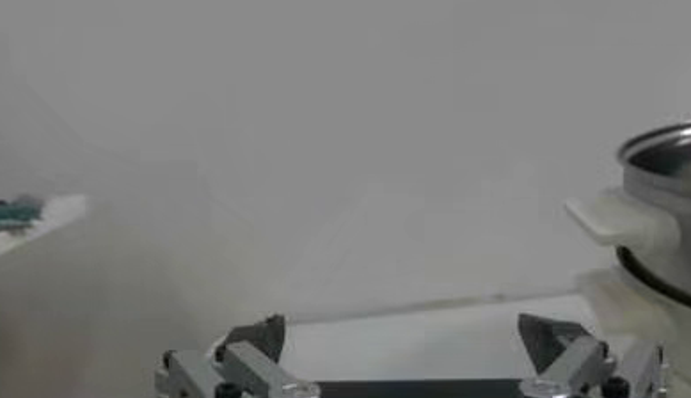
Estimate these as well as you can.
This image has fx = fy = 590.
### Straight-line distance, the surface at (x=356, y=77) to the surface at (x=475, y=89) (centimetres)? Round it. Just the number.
14

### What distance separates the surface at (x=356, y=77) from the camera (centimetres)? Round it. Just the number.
66

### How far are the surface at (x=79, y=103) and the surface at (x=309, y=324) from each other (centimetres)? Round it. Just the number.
38

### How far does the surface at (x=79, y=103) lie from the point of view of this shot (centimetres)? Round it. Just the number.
70

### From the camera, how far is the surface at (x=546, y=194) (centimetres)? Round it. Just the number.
68

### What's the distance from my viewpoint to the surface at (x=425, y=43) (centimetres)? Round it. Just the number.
65

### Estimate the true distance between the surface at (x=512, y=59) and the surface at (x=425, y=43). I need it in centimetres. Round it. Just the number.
10

